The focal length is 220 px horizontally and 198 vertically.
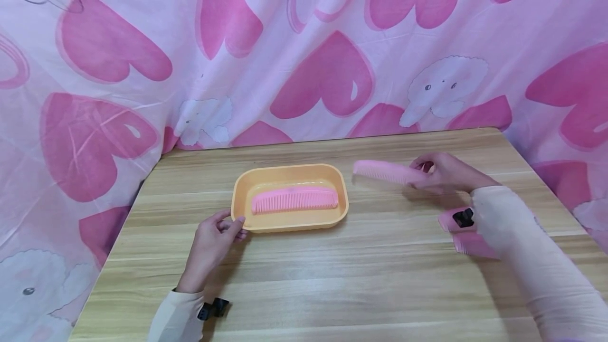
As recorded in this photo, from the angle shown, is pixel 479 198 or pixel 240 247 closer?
pixel 479 198

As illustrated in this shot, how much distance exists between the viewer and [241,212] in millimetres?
513

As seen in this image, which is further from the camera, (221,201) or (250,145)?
(250,145)

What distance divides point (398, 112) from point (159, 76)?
557 millimetres

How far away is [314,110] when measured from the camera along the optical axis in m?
0.57

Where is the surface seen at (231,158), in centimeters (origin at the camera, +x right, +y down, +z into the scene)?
(-20.3, -3.8, 62.9)

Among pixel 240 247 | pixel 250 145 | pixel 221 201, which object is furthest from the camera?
pixel 250 145

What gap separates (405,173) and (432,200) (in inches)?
3.84

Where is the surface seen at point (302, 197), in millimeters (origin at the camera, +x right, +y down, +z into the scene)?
(-1, 68, 506)

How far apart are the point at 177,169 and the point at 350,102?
50.0cm

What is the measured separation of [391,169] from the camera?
1.667 feet

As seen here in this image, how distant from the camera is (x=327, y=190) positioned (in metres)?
0.52

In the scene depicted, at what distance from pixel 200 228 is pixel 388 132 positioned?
539 mm

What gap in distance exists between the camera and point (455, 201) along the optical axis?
504 millimetres

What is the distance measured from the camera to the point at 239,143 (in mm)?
634

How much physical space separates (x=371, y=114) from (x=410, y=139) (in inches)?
5.62

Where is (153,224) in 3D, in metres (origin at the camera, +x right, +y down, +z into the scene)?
(-0.345, 0.137, 0.508)

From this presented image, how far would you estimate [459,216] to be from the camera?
0.42 meters

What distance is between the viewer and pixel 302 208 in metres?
0.50

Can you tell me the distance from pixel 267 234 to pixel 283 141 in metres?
0.29

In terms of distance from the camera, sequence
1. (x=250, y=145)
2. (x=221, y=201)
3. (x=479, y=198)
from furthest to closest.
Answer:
(x=250, y=145) → (x=221, y=201) → (x=479, y=198)

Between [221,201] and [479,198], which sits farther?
[221,201]

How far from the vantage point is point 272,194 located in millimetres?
510
